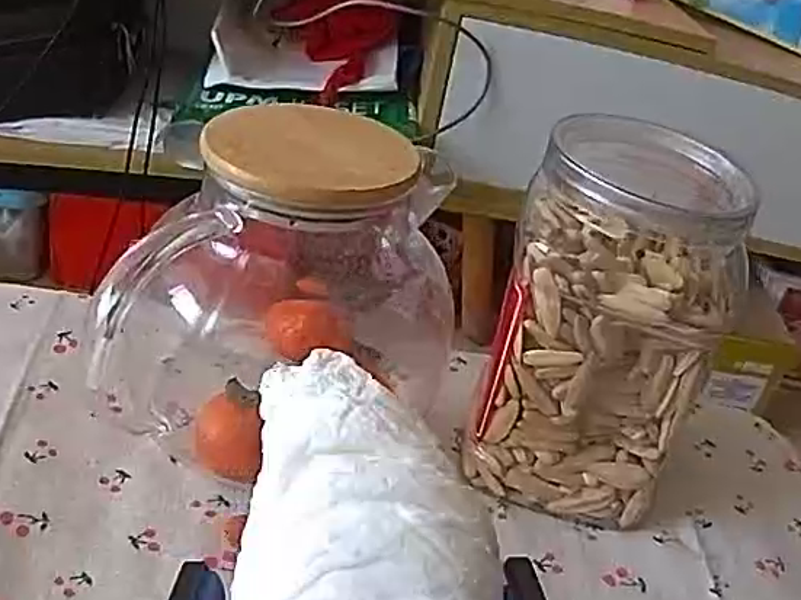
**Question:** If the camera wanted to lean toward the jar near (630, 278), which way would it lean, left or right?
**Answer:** right

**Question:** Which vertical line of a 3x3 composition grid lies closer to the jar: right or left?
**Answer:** right

